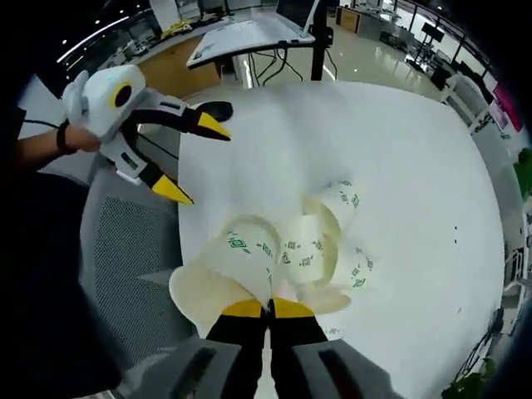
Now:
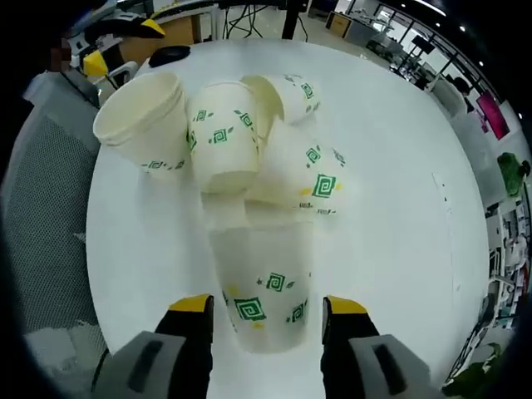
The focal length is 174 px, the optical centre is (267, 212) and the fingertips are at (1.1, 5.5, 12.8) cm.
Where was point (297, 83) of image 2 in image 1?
[348, 198]
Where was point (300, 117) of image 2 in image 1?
[349, 220]
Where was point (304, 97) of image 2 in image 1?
[353, 208]
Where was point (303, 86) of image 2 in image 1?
[353, 199]
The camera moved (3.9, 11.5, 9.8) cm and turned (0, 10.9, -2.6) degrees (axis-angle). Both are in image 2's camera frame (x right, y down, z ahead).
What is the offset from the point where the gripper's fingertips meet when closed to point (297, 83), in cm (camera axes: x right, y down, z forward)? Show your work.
Match in image 1: (348, 198)
Lens distortion: too large to triangulate
Depth by eye ≈ 13.6 cm
Right of the camera ≈ 2.9 cm
Down from the camera ≈ -12.8 cm
From the fingertips = (right, down, depth) - fingertips = (2.9, -12.8, 13.6) - (1.1, 5.5, 12.8) = (1.8, -18.3, 0.8) cm
Between the fingers? no
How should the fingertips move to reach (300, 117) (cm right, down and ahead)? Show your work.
Match in image 1: (349, 220)
Lens distortion: too large to triangulate
Depth by eye ≈ 15.3 cm
Right of the camera ≈ 3.3 cm
Down from the camera ≈ -9.4 cm
From the fingertips = (right, down, depth) - fingertips = (3.3, -9.4, 15.3) - (1.1, 5.5, 12.8) = (2.2, -14.9, 2.5) cm
Between the fingers? no
